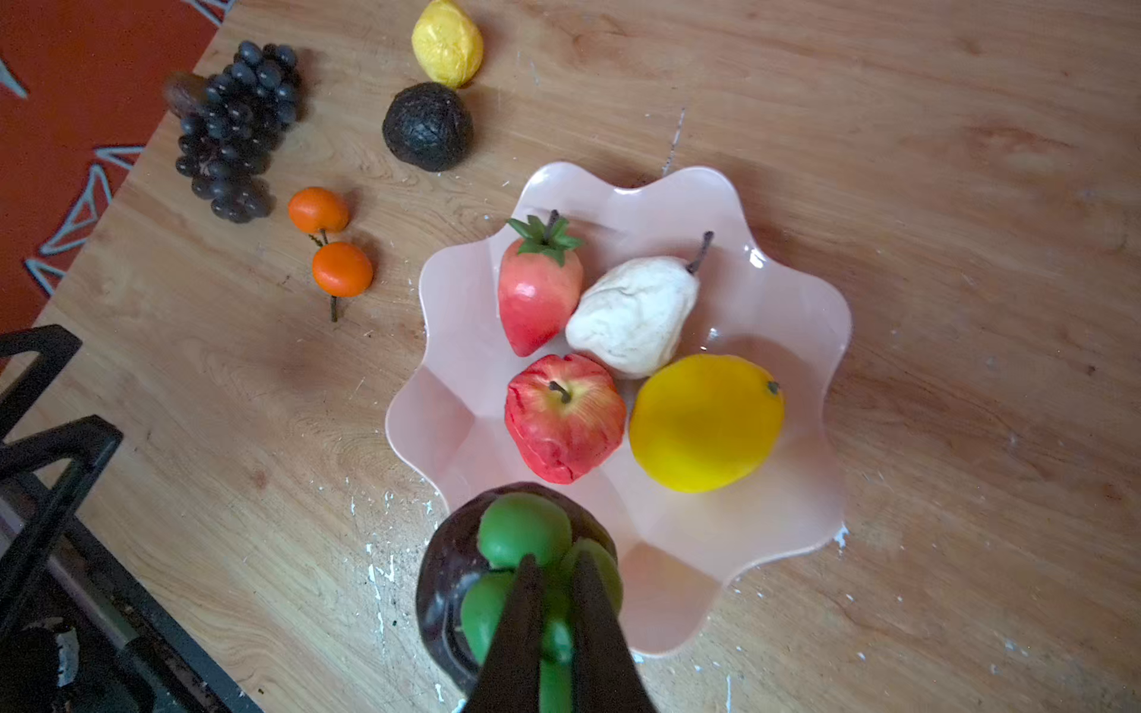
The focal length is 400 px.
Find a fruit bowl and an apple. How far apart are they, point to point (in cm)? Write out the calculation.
Fruit bowl: at (770, 315), depth ≈ 22.8 cm
Apple: at (564, 417), depth ≈ 21.3 cm
Gap across the image ≈ 12.8 cm
Depth gap = 22.8 − 21.3 = 1.5 cm
Total distance = √(gap across the image² + depth gap²) = √(12.8² + 1.5²) = 12.9 cm
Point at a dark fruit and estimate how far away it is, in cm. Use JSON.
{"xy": [429, 132], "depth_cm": 30.6}
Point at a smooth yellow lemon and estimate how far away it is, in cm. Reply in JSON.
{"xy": [707, 419], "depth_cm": 19.3}
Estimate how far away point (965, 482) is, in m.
0.230
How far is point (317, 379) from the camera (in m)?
0.335
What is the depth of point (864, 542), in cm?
23.4
